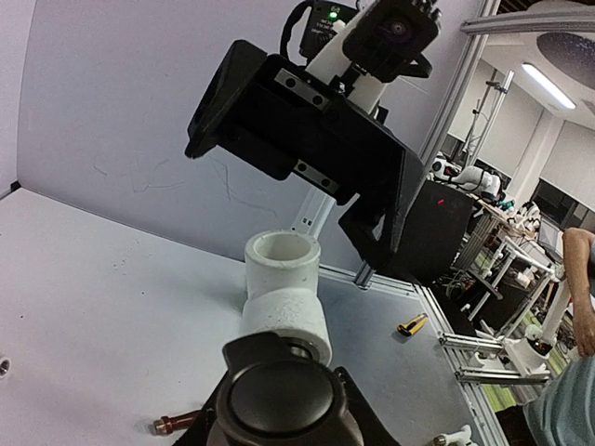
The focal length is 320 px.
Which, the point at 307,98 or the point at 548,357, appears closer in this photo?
the point at 307,98

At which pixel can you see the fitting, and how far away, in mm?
[284, 297], 117 mm

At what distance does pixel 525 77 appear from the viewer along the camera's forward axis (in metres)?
3.07

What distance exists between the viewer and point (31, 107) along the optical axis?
24.20 inches

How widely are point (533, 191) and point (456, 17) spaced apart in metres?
5.29

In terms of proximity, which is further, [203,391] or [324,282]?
[324,282]

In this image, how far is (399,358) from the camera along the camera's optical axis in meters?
0.64

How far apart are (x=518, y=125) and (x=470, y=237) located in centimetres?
288.9

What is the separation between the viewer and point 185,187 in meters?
0.73

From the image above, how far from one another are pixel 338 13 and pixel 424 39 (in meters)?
0.10

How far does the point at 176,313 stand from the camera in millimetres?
561

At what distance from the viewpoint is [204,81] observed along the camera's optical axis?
2.056ft

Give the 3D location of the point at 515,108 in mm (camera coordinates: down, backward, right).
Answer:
(-1695, -3861, 3514)

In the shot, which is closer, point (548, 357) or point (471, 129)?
point (548, 357)

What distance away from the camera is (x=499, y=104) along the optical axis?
6.700ft

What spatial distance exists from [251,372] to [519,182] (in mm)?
5813

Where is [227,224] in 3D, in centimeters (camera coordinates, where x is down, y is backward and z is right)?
(1.8, -77.3, -15.4)

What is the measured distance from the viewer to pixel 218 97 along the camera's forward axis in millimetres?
129
